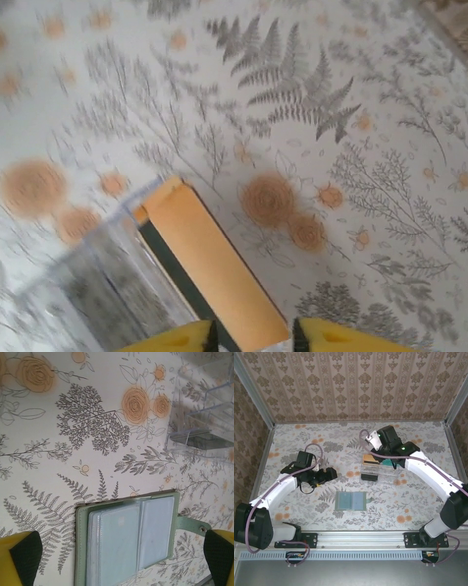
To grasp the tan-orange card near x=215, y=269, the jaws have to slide left.
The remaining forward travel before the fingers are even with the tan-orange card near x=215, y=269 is 8.1cm.
